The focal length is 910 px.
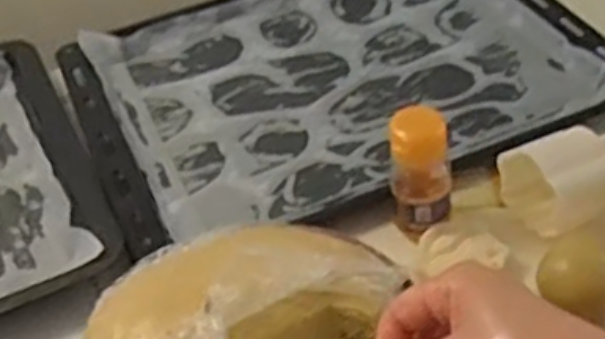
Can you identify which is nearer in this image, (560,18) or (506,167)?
(506,167)

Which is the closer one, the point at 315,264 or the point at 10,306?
the point at 315,264

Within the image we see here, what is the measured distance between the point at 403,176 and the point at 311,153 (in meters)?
0.127

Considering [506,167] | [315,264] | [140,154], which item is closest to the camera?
[315,264]

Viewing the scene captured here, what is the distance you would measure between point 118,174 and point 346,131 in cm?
16.7

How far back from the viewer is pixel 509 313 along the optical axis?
399 millimetres

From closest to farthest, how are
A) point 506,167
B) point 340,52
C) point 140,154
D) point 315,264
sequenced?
point 315,264 → point 506,167 → point 140,154 → point 340,52

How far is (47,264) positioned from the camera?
0.597 m

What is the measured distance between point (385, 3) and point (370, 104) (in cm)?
14.4

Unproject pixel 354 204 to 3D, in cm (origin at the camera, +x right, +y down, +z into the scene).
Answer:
(3.5, 2.4, 61.5)

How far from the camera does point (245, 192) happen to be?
63.7 cm

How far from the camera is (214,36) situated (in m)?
0.786

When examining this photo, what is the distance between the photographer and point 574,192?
536mm

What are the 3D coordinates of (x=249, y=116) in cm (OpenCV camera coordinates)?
(-4.0, -4.0, 69.7)

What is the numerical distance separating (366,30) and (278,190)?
203 millimetres

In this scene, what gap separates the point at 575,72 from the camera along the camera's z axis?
67.8cm

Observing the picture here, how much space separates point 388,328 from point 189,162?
26.9 centimetres

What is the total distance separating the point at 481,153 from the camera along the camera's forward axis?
0.633 metres

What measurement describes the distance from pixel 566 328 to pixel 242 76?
16.33 inches

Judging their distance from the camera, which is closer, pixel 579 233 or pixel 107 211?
pixel 579 233

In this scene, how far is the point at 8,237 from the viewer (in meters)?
0.631

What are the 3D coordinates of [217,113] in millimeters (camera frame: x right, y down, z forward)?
(-65, -43, 702)

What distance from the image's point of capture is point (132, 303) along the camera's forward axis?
50.3cm
